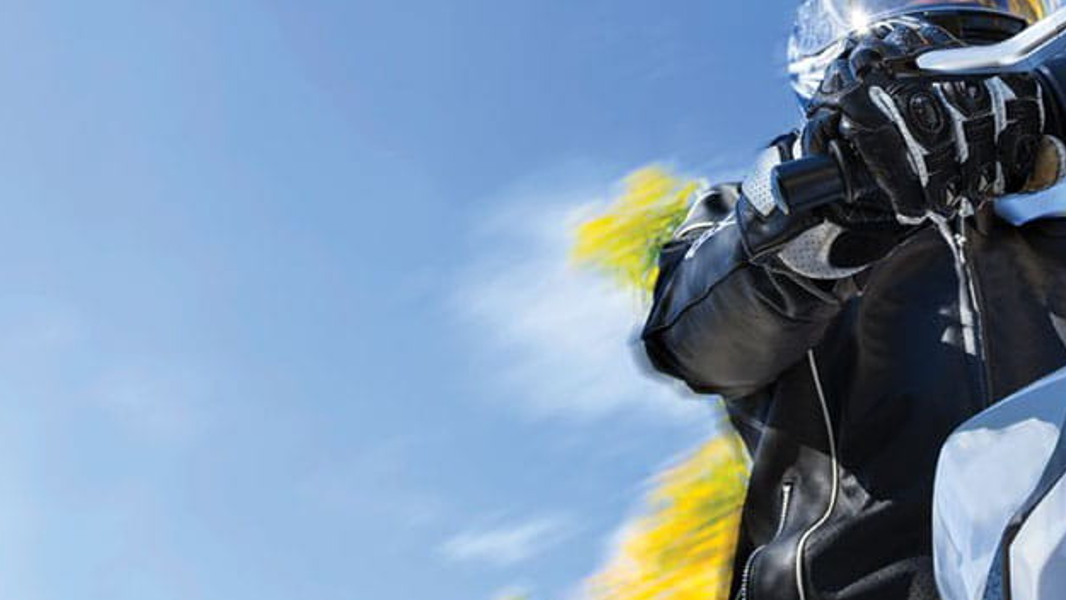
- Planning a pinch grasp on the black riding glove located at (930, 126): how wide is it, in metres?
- around 0.14 m
